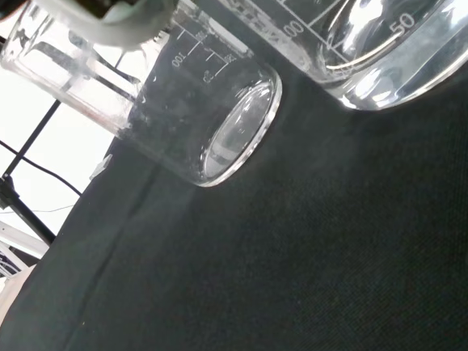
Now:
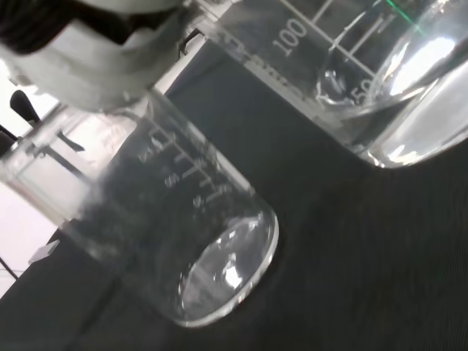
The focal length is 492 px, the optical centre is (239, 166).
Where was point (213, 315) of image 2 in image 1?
[228, 171]
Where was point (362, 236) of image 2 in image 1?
hidden
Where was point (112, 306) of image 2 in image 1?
[153, 190]
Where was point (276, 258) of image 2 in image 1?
[279, 112]
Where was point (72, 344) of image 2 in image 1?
[124, 226]
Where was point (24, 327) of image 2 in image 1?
[89, 225]
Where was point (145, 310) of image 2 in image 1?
[177, 185]
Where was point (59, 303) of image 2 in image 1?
[114, 200]
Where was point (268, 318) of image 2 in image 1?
[270, 160]
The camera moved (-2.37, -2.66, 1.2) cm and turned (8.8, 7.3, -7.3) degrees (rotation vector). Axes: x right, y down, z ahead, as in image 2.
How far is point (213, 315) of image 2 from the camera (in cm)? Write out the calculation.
Same point in image 1: (228, 171)
Lens distortion: small
Without the rotation = (228, 171) rotated by (-8.8, -7.3, 7.3) degrees = (159, 242)
Disparity in y = 242 - 315 = -73 px
Pixels from centre = 242 - 166 = 76 px
Depth = (focal length * move down - pixels from centre * move ahead) / disparity = (492 * (-2.66) - 76 * 1.2) / (-73) = (-1308.72 - 91.2) / (-73) = -1399.92 / (-73) = 19.2 cm
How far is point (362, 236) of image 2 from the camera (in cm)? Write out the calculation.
Same point in image 1: hidden, so can't triangulate
Estimated depth ≈ 17.1 cm
